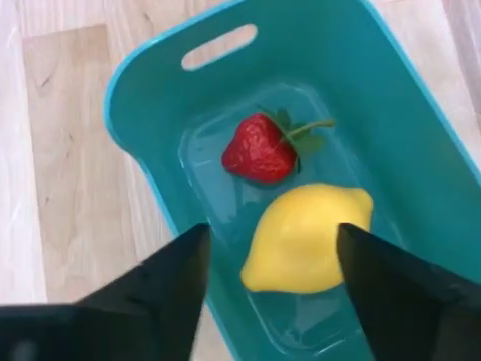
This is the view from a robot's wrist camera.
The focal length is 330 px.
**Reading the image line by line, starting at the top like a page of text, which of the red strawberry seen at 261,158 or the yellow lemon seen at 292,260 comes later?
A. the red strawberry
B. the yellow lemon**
B

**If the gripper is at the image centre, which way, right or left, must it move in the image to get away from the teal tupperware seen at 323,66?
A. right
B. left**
B

